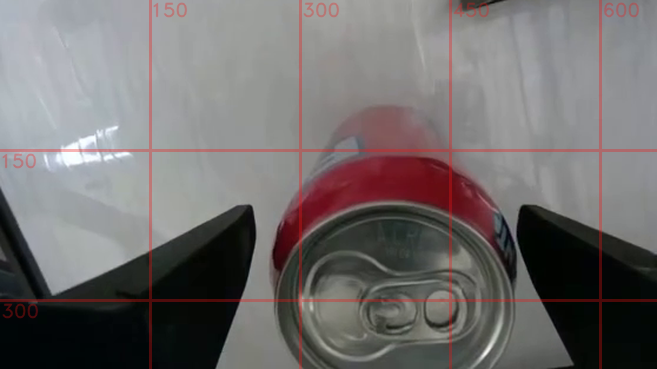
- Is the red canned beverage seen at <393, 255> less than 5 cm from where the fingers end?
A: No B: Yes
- B
